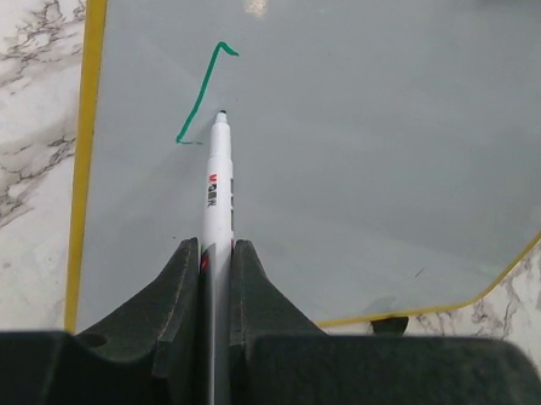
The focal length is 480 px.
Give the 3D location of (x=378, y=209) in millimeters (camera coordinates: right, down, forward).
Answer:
(63, 4, 284)

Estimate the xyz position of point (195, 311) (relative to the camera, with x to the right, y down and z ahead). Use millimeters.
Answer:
(-16, 23, 99)

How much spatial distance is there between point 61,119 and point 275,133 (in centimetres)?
24.6

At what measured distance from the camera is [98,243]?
0.223 meters

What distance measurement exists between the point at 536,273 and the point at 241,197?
414 mm

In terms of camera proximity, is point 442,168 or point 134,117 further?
point 442,168

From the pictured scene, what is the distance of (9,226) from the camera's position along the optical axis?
1.070 feet

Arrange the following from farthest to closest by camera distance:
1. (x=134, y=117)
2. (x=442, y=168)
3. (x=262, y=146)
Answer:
1. (x=442, y=168)
2. (x=262, y=146)
3. (x=134, y=117)

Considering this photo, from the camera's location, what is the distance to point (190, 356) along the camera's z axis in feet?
0.273

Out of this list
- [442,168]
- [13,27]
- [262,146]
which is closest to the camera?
[262,146]

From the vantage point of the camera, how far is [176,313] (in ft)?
0.289

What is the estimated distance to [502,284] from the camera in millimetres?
489

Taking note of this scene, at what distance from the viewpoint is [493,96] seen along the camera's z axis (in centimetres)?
25.0

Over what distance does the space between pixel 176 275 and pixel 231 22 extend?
10.4cm

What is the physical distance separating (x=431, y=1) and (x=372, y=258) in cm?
17.1

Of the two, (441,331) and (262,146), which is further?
(441,331)

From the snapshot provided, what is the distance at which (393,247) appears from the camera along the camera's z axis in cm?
31.9

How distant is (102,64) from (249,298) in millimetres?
111

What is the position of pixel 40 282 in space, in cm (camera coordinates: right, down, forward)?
(-15.8, 5.5, 31.7)

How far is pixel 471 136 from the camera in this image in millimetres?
266

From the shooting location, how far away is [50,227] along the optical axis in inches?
13.28

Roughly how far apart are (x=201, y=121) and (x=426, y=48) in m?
0.105

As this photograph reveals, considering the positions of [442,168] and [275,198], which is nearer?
[275,198]
